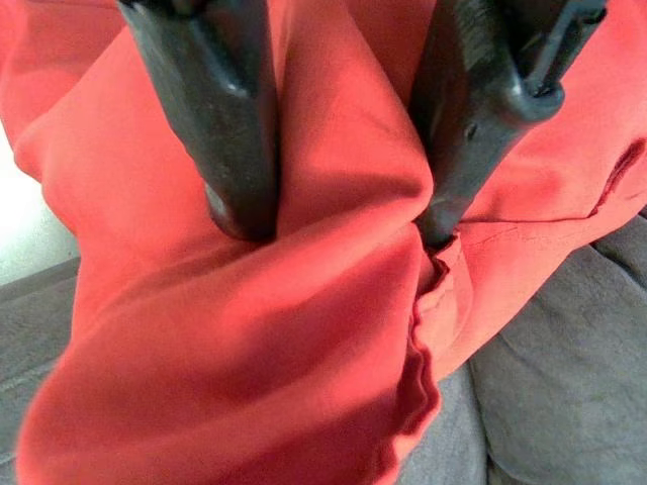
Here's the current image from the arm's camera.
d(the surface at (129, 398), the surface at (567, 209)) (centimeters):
10.7
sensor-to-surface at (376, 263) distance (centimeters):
6.6
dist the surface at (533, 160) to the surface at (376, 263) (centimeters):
5.2
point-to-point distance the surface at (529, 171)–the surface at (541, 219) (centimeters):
1.7
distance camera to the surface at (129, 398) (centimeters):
6.5
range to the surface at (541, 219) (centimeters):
10.2
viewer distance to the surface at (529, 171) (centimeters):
9.2
